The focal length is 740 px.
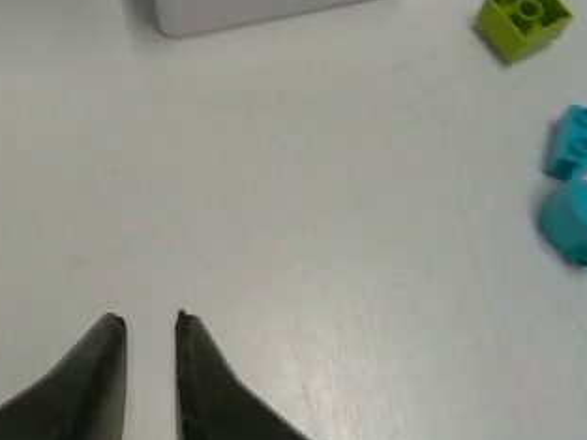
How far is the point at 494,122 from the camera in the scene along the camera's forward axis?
39.7cm

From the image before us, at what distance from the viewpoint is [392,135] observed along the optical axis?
1.274 feet

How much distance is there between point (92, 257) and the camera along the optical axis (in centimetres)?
34.4

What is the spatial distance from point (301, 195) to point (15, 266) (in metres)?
0.143

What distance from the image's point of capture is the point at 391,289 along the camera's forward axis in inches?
13.98

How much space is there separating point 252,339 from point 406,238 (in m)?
0.090

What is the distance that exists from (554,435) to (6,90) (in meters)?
0.313

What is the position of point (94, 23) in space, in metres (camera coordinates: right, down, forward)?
(-0.110, -0.109, 0.397)

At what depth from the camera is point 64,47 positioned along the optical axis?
15.30 inches

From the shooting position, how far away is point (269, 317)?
1.124 feet

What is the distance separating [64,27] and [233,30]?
9.3 cm

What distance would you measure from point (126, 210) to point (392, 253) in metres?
0.130

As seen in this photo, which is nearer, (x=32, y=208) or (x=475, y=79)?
(x=32, y=208)

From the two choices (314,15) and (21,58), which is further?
(314,15)

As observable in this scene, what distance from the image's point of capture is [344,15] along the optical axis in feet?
1.362

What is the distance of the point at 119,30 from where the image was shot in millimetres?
397

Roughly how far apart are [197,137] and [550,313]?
0.189 m

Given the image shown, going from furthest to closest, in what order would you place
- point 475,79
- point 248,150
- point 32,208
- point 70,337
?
point 475,79
point 248,150
point 32,208
point 70,337

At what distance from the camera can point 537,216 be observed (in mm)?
379

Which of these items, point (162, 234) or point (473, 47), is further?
point (473, 47)

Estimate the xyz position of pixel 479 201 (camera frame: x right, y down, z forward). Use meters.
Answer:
(0.089, -0.009, 0.378)

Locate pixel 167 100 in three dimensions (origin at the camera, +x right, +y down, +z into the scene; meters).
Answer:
(-0.066, -0.063, 0.383)

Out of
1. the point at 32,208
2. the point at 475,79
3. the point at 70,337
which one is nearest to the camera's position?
the point at 70,337
